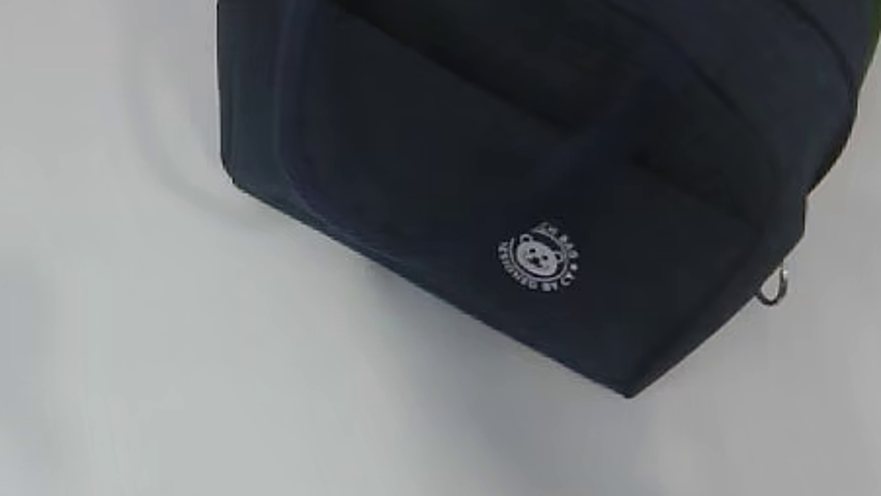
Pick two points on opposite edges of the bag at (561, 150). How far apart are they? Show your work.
Physical size ≈ 26.3 cm
Edges: (221, 150), (842, 150)
Apparent size = 842 - 221 = 621 px
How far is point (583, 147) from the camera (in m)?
0.335
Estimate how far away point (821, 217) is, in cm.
46.7
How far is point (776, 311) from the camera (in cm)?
44.9
